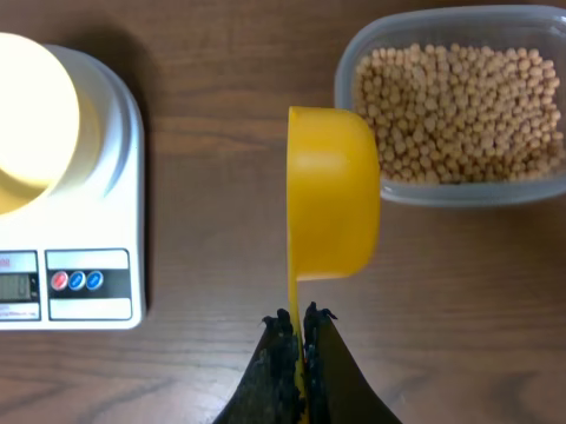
Measured from the camera, the surface at (508,71) is 0.256 metres away.
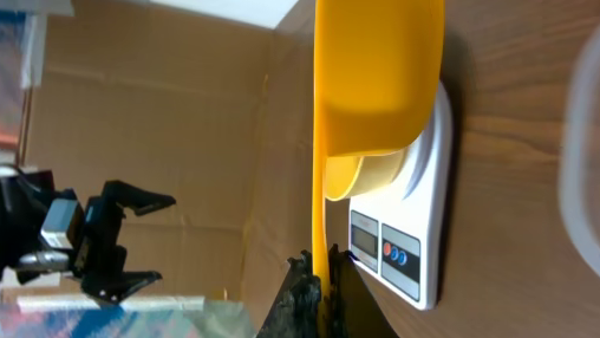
Measured from the camera, the surface at (188,36) is 1.069 metres away.
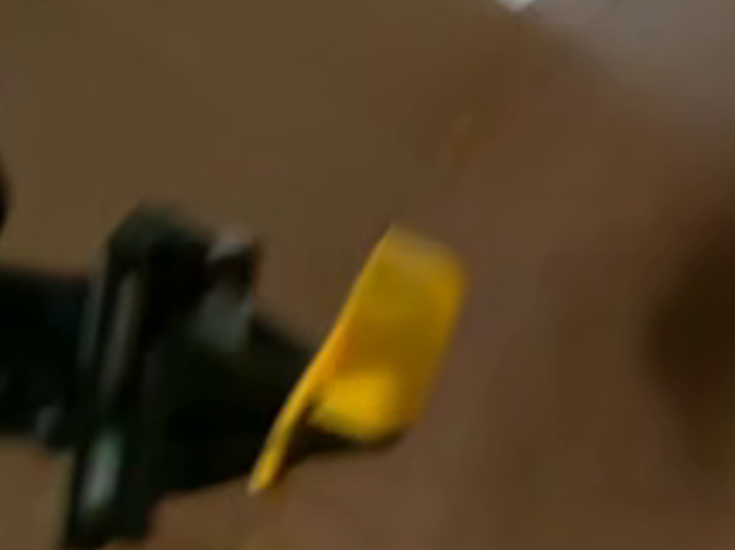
Measured from the camera, the surface at (589,76) is 0.771 metres away.
